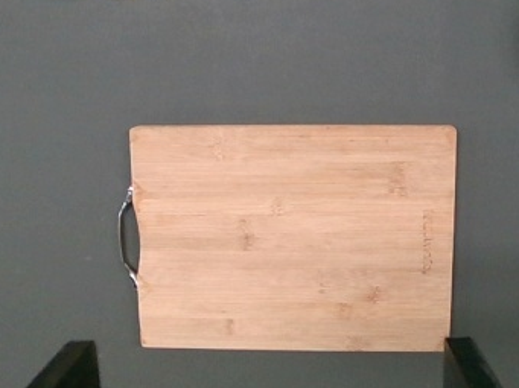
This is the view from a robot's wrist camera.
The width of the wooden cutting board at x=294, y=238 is 32 cm.
